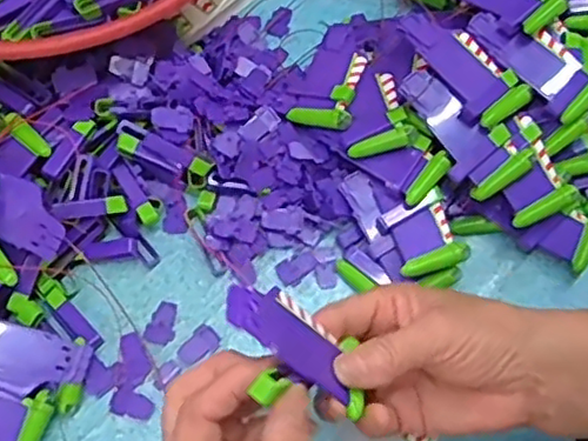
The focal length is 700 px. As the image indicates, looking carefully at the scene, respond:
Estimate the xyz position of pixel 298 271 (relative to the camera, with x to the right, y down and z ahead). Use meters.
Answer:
(0.003, 0.033, 0.457)

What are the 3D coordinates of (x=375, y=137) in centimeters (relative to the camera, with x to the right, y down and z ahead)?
(5.2, -5.3, 44.2)

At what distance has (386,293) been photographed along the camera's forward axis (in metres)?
0.364

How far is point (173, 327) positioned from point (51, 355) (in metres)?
0.074

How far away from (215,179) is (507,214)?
190mm

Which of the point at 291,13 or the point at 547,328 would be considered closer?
the point at 547,328

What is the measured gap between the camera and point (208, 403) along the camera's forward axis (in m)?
0.296

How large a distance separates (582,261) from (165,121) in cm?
28.0

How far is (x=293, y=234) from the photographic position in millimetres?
457

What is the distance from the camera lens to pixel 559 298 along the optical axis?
0.455 metres

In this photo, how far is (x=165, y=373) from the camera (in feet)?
1.409

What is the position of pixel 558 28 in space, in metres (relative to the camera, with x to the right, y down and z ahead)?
(0.178, -0.129, 0.468)

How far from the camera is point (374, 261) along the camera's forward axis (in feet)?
1.461

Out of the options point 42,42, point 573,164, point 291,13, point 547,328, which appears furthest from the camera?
point 291,13

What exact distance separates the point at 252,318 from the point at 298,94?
0.212 meters

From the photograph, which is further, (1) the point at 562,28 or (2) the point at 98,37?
(1) the point at 562,28

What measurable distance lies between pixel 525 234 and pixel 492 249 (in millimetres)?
23

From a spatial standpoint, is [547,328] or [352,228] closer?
[547,328]

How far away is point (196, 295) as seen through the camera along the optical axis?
1.473 ft

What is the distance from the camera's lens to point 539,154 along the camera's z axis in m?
0.437

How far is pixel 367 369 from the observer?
0.328 metres

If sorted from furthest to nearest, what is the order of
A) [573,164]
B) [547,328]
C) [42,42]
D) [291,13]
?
[291,13], [573,164], [42,42], [547,328]

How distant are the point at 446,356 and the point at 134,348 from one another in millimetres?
196
